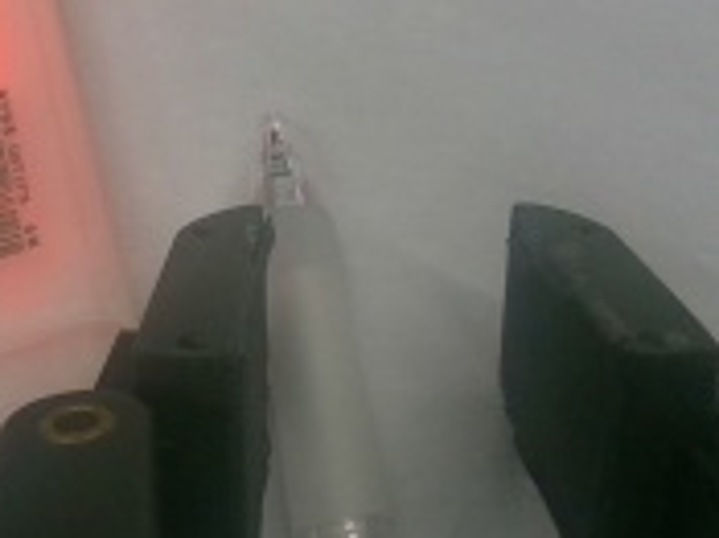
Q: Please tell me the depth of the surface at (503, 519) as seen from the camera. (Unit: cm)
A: 10.6
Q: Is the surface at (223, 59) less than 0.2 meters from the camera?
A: yes
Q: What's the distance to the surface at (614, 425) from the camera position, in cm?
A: 7.3
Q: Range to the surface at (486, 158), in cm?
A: 12.5
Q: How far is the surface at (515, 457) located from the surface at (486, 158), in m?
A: 0.042
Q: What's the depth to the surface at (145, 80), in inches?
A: 5.1
